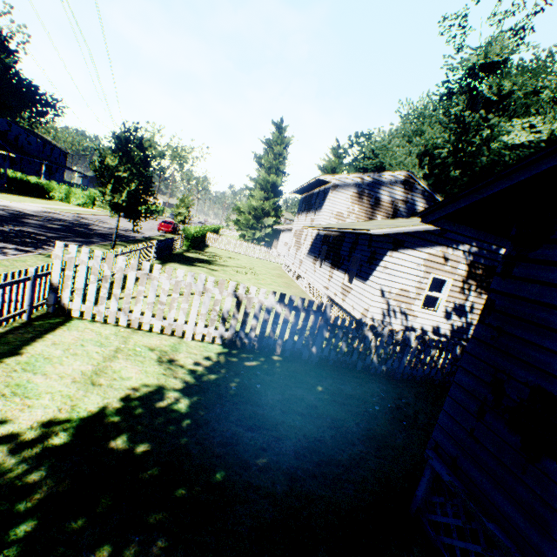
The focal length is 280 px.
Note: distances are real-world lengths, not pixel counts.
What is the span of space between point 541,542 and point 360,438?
3.18 meters

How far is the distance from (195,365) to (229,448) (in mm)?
2598

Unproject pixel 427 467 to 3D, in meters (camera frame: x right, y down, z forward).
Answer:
(2.21, 2.81, 4.13)

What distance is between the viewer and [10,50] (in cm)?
6103

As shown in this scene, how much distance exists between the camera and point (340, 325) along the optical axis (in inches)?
333

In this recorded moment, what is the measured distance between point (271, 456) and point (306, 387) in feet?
8.59

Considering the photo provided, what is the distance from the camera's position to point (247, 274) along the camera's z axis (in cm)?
2123

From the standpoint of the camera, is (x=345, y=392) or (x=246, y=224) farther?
(x=246, y=224)

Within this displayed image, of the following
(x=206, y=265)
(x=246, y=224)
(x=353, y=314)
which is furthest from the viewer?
(x=246, y=224)

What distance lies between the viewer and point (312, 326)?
27.3 feet

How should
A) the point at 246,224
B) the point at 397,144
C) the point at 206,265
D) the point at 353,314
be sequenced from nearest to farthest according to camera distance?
the point at 353,314, the point at 206,265, the point at 397,144, the point at 246,224

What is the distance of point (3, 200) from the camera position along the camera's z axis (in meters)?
25.5

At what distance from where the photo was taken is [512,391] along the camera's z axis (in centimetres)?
326

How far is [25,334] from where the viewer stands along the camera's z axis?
6.11 metres

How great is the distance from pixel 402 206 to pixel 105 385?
21437 mm

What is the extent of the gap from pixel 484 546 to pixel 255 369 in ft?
16.7

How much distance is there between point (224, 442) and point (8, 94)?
97.6 m

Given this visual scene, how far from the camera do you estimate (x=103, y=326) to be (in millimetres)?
7371

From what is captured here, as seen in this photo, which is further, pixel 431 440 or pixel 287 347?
pixel 287 347

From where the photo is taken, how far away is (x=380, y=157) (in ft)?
109

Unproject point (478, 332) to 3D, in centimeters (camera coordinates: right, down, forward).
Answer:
(276, 75, 385)

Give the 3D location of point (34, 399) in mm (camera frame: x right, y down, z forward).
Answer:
(-3900, 1940, 4449)

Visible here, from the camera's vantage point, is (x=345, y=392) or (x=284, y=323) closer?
(x=345, y=392)
